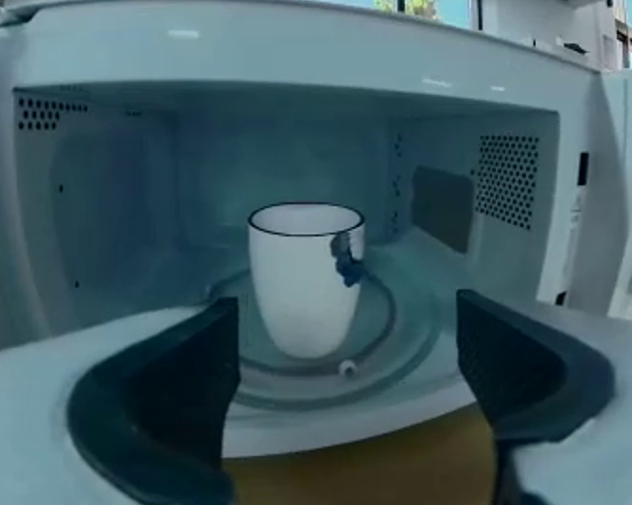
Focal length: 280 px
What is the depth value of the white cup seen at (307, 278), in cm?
Depth: 17.2 cm.

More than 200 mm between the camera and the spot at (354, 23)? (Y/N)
N

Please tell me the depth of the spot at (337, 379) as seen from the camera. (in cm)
It's roughly 18.5 cm from the lens.

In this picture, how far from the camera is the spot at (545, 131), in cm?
Close to 13.7 cm.

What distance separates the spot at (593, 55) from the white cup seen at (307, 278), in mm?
Straight line: 4235 mm.

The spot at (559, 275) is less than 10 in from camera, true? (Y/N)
Y

